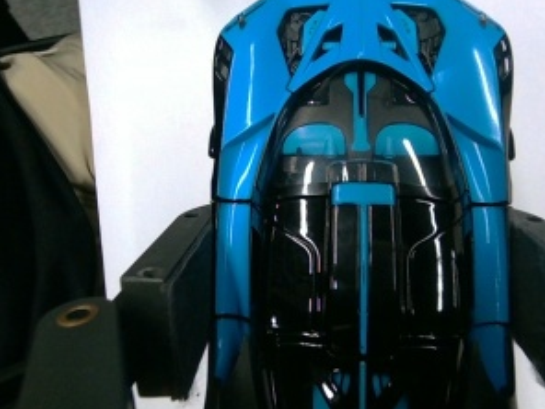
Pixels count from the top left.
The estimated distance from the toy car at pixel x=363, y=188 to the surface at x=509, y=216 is 3.0 cm.
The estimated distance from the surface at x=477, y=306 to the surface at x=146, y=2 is 23.5 cm.
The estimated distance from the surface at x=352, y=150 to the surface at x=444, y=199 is 2.1 cm.
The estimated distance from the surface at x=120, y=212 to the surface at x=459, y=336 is 17.8 cm.
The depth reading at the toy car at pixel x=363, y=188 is 7.7 cm.
